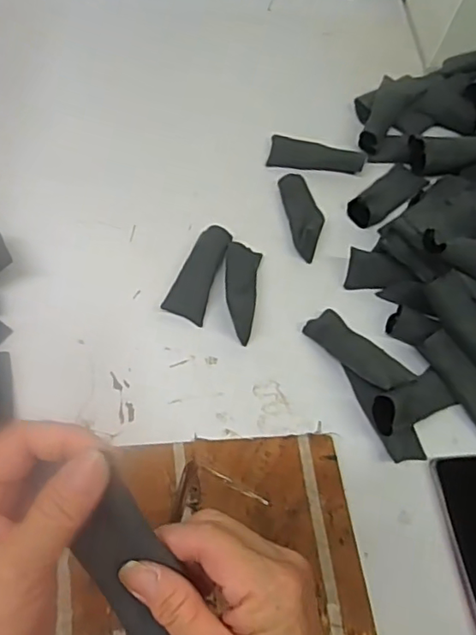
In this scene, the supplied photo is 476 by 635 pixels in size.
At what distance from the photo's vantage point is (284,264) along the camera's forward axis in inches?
23.78

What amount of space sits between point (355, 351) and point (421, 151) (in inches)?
10.79

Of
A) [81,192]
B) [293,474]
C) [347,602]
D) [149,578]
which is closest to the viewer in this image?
[149,578]

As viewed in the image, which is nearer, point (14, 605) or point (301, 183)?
point (14, 605)

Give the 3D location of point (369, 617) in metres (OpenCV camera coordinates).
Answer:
(0.096, 0.232, 0.433)

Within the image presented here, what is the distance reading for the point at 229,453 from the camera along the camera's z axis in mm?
475

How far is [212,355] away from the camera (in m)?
0.534

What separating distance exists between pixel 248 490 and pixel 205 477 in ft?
0.121

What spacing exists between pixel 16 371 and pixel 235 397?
0.202 meters

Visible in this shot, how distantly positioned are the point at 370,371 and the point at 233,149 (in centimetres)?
31.8

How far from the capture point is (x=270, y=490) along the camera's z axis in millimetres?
467

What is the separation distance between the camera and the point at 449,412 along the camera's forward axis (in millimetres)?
545

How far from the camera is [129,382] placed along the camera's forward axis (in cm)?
50.3

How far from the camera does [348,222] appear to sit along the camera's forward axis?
64.2cm

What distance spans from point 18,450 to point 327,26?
788 mm

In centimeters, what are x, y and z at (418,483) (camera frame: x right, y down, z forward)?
(14.8, 14.5, 50.0)

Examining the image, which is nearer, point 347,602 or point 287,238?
point 347,602

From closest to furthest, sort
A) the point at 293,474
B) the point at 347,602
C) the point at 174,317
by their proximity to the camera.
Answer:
the point at 347,602 → the point at 293,474 → the point at 174,317

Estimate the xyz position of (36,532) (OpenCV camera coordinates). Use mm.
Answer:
(-73, 79, 187)

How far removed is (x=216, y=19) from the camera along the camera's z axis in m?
0.798

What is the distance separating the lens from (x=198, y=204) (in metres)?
0.624

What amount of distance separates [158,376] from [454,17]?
1.886 feet

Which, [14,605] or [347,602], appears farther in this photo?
[347,602]
